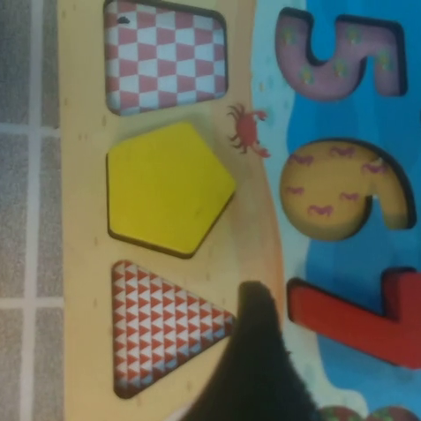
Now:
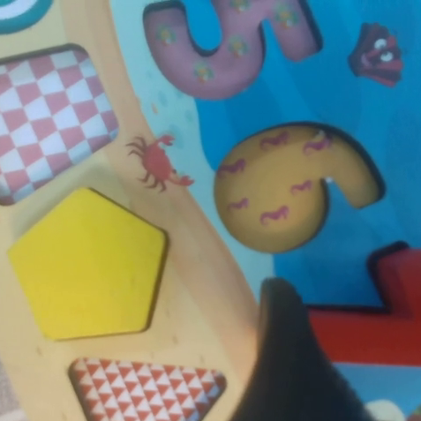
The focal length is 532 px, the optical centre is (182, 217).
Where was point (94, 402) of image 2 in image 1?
[121, 303]
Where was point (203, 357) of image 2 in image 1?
[225, 300]
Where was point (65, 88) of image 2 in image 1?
[195, 45]
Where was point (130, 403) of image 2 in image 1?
[148, 316]
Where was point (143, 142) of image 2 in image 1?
[242, 109]
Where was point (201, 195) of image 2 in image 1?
[272, 169]
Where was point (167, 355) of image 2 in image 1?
[197, 286]
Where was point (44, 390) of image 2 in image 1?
[86, 275]
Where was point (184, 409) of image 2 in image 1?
[190, 338]
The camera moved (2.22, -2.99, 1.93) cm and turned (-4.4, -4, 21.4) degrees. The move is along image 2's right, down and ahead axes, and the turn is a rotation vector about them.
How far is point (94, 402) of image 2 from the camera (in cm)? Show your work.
In image 1: (121, 303)
Lens distortion: small
Corrected for the turn = (121, 303) rotated by (4.4, 4, -21.4) degrees = (186, 271)
Parallax in y = 271 - 402 = -131 px
Pixels from centre = 271 - 217 = 54 px
Depth = (focal length × move down - pixels from centre × move ahead) / parallax = (532 × (-2.99) - 54 × 1.93) / (-131) = (-1590.68 - 104.22) / (-131) = -1694.9 / (-131) = 12.9 cm
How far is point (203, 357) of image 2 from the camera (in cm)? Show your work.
In image 1: (225, 300)
Lens distortion: small
Corrected for the turn = (225, 300) rotated by (4.4, 4, -21.4) degrees = (281, 232)
Parallax in y = 232 - 357 = -125 px
Pixels from centre = 232 - 217 = 15 px
Depth = (focal length × move down - pixels from centre × move ahead) / parallax = (532 × (-2.99) - 15 × 1.93) / (-125) = (-1590.68 - 28.95) / (-125) = -1619.63 / (-125) = 13.0 cm
